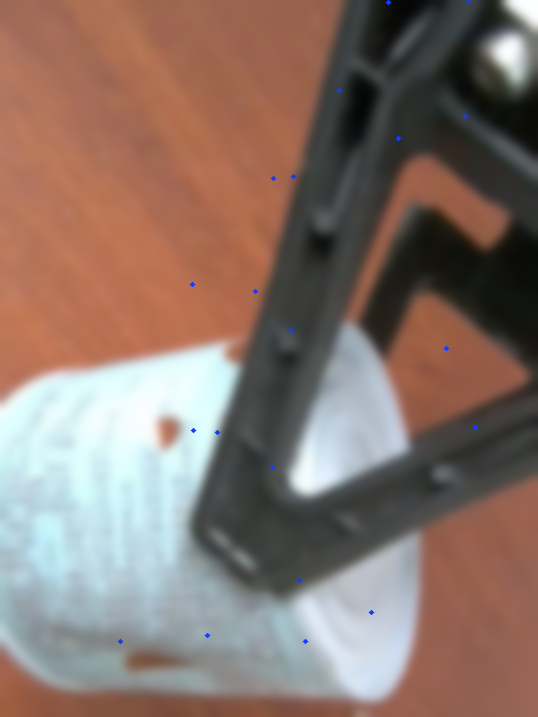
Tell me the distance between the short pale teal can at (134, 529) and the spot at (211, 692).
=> About 0.039 meters
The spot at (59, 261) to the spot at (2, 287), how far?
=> About 0.029 meters
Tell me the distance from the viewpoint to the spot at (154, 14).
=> About 0.376 meters
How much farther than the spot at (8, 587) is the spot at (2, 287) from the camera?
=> About 0.185 meters
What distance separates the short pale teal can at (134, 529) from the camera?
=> About 0.097 meters
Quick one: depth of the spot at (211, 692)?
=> About 0.108 meters
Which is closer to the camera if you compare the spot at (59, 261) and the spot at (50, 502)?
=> The spot at (50, 502)
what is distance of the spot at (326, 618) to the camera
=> About 0.092 meters
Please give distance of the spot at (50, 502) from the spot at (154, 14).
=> About 0.337 meters
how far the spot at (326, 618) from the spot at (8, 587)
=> About 0.054 meters
